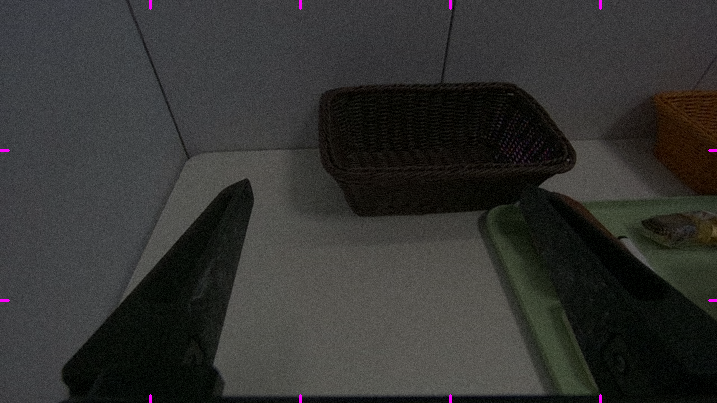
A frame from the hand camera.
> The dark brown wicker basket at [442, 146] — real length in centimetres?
30.0 centimetres or so.
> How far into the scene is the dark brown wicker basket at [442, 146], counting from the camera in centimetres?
The dark brown wicker basket at [442, 146] sits about 58.0 centimetres away.
